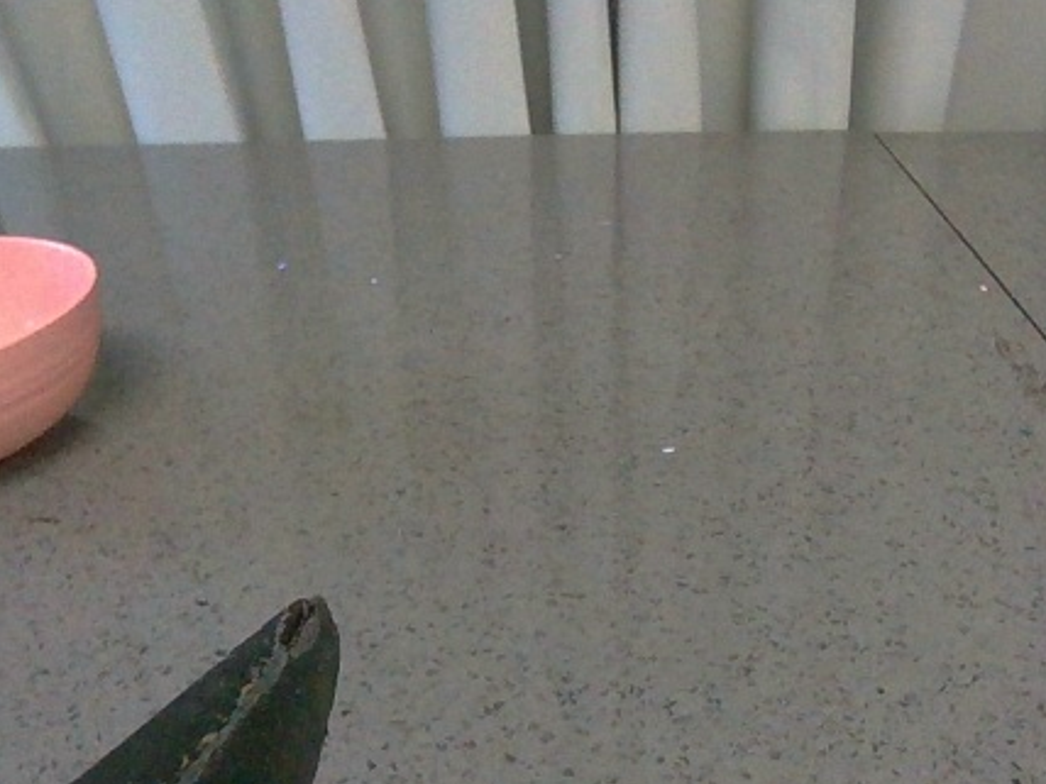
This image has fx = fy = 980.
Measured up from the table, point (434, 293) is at 0.0 centimeters.
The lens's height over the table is 19.5 centimeters.
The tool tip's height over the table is 12.5 centimeters.
